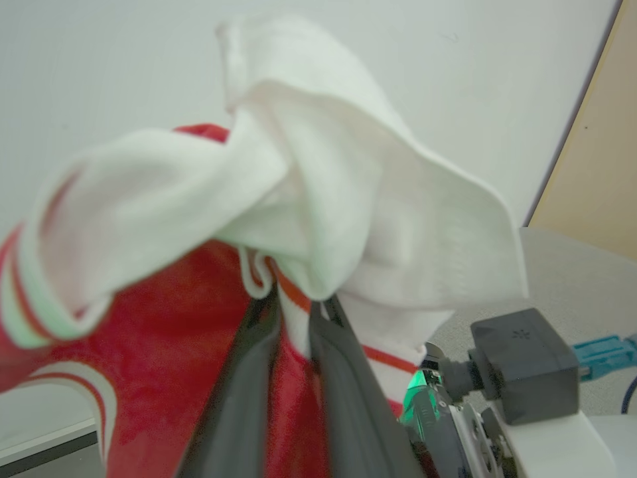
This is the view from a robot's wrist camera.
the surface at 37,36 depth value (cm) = 34
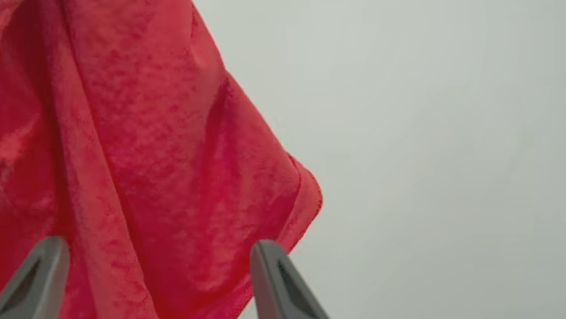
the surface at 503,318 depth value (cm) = 56
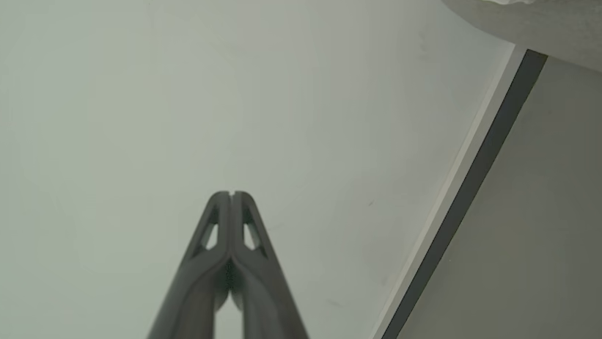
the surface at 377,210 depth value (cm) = 70
